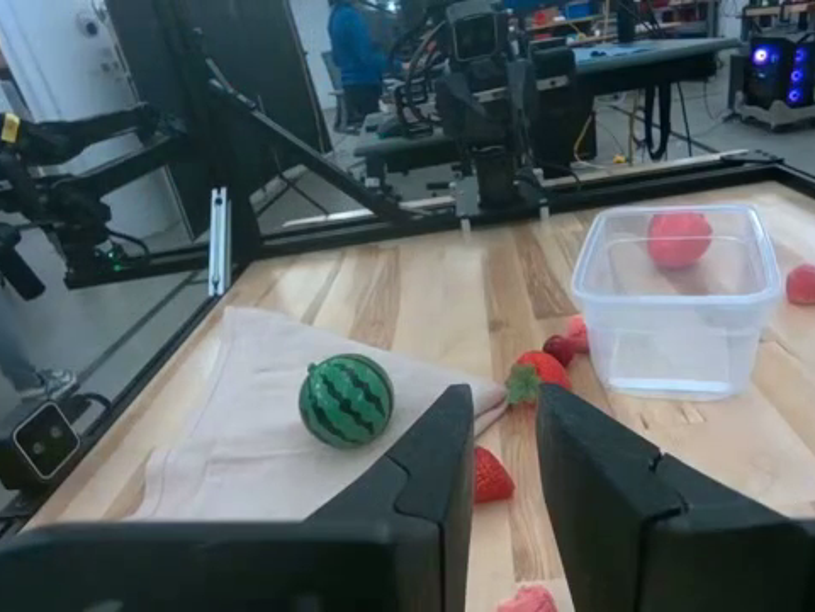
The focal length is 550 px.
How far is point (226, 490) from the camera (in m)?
0.35
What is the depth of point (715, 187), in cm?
74.1
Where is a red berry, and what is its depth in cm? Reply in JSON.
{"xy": [807, 281], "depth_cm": 44.8}
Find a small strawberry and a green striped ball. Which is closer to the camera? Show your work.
Small strawberry: at (493, 490), depth ~ 31.2 cm
Green striped ball: at (345, 393), depth ~ 35.0 cm
Compare the depths: 31.2 < 35.0
Answer: small strawberry
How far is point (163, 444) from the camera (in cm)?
41.9
